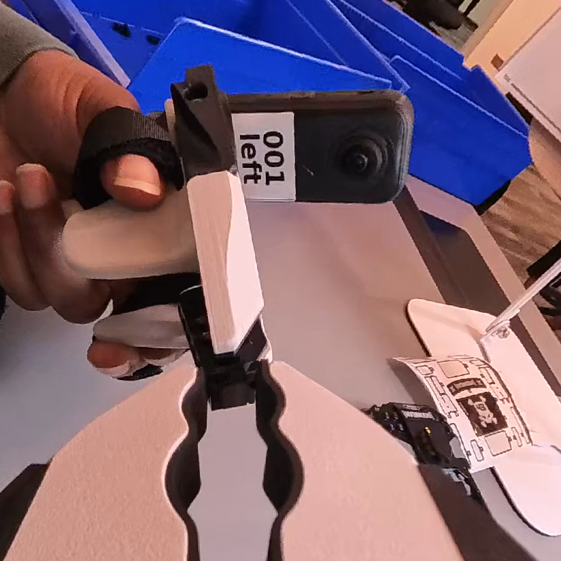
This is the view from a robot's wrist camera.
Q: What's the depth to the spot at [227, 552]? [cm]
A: 23.0 cm.
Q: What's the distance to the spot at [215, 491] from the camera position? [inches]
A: The spot at [215, 491] sits about 9.9 in away.
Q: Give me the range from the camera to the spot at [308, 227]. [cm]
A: I'd estimate 50.3 cm.
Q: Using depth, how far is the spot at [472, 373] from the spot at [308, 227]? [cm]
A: My estimate is 18.5 cm.
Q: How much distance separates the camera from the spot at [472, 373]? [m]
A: It's about 0.454 m away.
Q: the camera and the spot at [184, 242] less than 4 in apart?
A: No.
